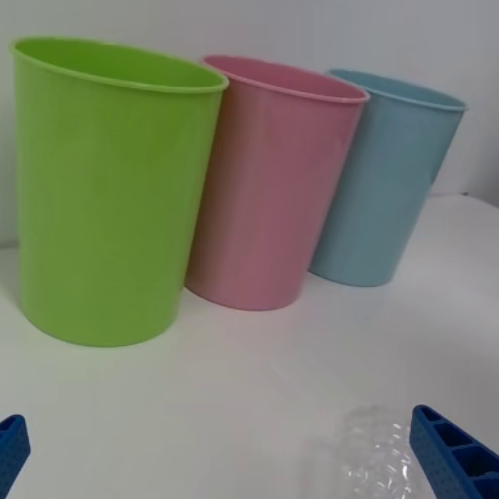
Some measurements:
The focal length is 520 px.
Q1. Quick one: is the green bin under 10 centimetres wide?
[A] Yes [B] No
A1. [B]

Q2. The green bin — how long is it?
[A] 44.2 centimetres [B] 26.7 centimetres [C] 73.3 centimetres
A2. [B]

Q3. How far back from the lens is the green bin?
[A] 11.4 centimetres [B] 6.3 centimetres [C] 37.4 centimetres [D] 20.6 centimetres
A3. [C]

